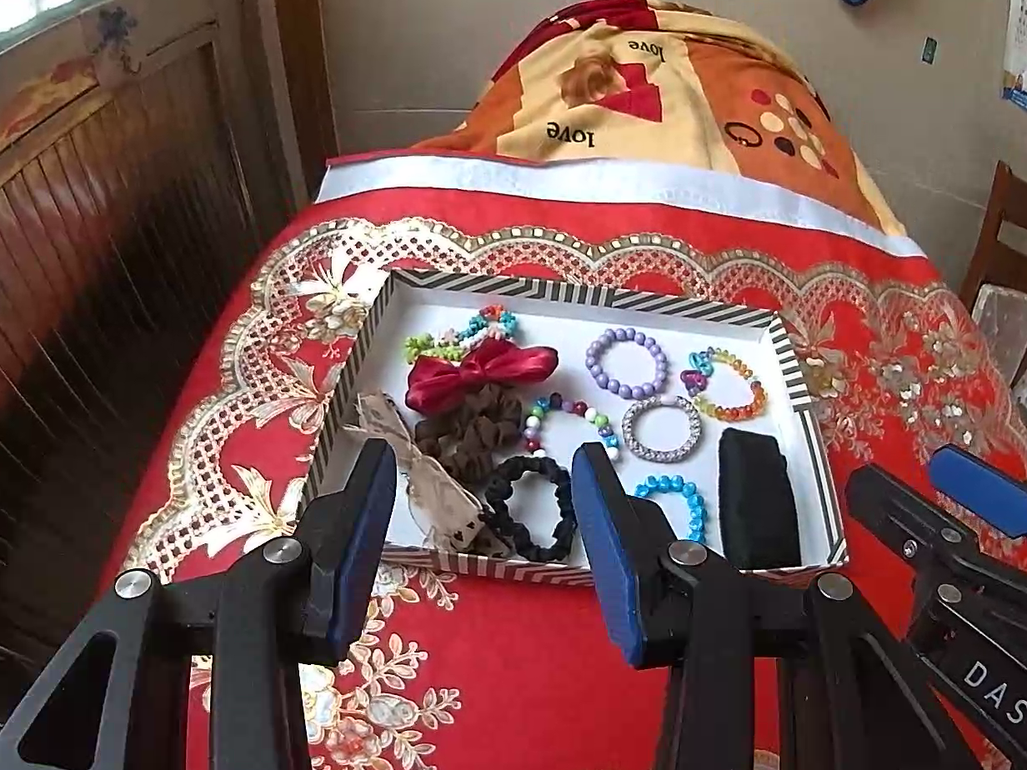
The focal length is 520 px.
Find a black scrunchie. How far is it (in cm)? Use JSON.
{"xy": [498, 520], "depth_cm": 27.8}
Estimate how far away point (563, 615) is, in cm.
25.7
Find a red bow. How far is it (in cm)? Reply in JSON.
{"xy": [438, 385], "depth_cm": 33.8}
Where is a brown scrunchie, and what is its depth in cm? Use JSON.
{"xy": [462, 437], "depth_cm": 32.8}
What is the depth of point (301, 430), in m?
0.34
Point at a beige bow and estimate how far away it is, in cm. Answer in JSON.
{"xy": [443, 505], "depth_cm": 27.2}
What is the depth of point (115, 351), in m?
0.42
